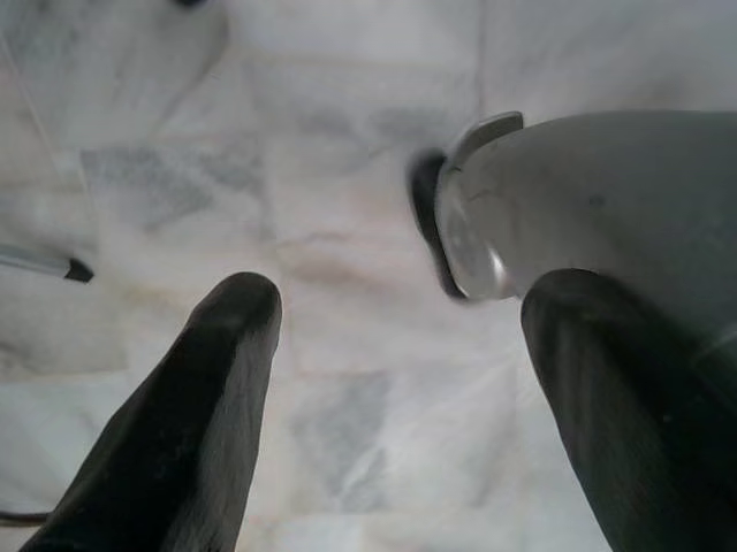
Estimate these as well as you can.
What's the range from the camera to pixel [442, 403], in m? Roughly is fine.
0.66 metres.
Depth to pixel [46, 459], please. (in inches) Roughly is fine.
31 inches.
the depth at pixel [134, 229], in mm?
609 millimetres.
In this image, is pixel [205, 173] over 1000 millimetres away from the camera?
No.
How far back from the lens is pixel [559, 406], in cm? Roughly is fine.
9 centimetres.
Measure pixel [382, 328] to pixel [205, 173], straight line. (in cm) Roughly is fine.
30 centimetres.
